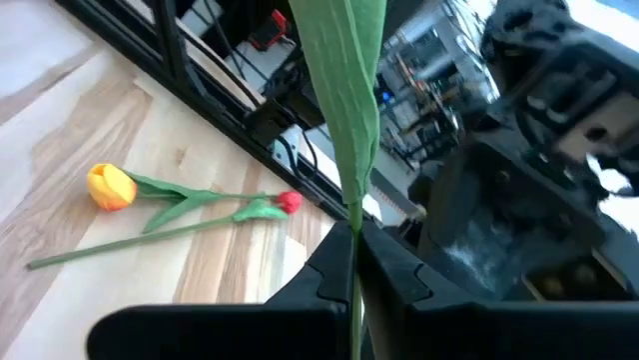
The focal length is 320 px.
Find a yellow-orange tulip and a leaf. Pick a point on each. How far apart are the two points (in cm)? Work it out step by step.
Yellow-orange tulip: at (112, 185), depth ≈ 26.3 cm
Leaf: at (203, 196), depth ≈ 37.2 cm
Gap in the image plane ≈ 3.7 cm
Depth gap = 37.2 - 26.3 = 10.9 cm
Distance = √(gap in the image plane² + depth gap²) = √(3.7² + 10.9²) = 11.5 cm
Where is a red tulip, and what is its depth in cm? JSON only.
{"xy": [290, 199], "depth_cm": 48.3}
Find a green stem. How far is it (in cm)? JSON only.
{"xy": [163, 235], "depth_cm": 31.5}
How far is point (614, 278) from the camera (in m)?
0.154
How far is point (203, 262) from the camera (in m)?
0.336
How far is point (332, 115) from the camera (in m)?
0.092
